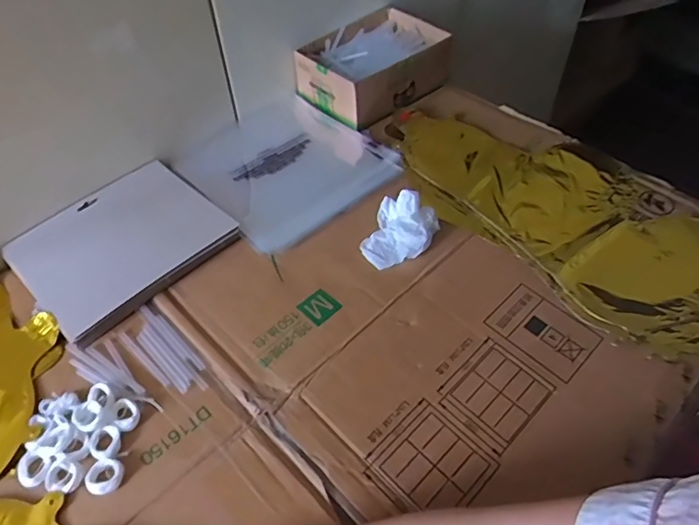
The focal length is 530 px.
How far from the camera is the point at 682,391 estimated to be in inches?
18.52

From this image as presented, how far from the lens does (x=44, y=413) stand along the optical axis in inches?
17.86

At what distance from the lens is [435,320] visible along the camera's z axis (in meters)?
0.52

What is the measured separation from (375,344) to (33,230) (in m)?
0.40

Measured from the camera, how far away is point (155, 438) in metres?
0.44

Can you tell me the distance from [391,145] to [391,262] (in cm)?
21.7

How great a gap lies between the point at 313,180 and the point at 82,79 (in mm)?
286

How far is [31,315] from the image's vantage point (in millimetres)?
526

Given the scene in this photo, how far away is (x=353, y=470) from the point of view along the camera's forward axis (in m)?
0.42

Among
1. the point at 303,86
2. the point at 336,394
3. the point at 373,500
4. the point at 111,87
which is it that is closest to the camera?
the point at 373,500

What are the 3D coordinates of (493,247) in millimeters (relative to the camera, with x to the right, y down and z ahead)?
(158, -16, 579)

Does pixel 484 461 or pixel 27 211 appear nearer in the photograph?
pixel 484 461

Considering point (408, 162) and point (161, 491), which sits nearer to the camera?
point (161, 491)

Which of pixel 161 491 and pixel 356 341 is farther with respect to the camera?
pixel 356 341

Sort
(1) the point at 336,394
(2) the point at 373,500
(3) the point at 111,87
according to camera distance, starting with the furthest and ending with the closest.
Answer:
(3) the point at 111,87 > (1) the point at 336,394 > (2) the point at 373,500

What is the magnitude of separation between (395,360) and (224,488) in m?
0.18

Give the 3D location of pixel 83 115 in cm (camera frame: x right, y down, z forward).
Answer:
(-31.1, -17.2, 61.8)

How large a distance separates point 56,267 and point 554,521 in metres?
0.52

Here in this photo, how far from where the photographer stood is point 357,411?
1.494 feet

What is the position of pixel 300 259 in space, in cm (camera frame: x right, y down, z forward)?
(-5.2, -0.3, 56.0)

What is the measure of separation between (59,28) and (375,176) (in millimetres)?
385

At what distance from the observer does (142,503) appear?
1.338 ft

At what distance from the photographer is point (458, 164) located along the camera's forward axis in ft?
2.23
